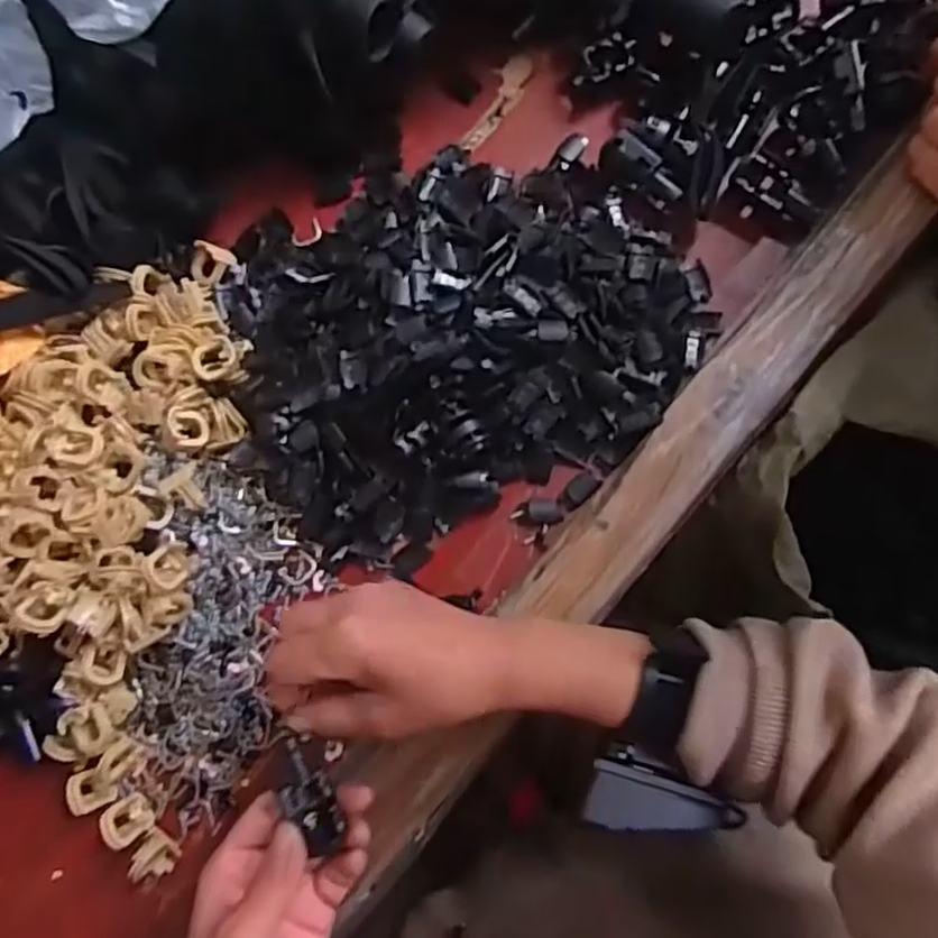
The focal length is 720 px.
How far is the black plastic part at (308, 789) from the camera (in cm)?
34.2
